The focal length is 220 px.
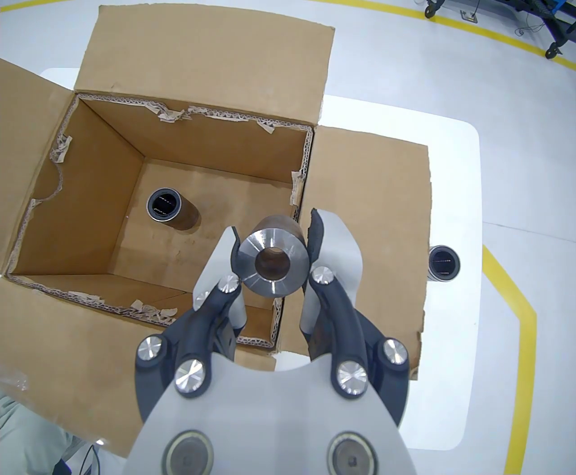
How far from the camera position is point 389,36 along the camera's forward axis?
4.107 feet

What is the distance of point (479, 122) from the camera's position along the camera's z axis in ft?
3.635

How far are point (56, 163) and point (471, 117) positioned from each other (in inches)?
66.96

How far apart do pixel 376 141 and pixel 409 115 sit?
0.953 ft

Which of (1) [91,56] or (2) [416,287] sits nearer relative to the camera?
(2) [416,287]

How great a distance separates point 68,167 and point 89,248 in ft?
0.399

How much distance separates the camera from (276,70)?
23.6 centimetres

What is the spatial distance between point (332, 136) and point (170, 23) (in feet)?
0.806

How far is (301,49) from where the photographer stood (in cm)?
23.7

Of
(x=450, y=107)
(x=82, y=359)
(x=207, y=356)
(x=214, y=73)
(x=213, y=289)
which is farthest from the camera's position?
(x=450, y=107)

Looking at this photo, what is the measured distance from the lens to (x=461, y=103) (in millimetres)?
1138

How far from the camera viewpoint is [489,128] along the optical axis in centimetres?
109.9

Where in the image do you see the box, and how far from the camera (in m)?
[310,148], 0.233 m

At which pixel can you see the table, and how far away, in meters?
[451,179], 0.393 meters

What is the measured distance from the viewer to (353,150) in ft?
0.734

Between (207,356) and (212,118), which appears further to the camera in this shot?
(212,118)

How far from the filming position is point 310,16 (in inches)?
50.64

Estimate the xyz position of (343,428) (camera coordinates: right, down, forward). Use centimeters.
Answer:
(1.5, 4.8, 4.8)

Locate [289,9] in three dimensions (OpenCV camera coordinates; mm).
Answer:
(51, -1444, 1301)
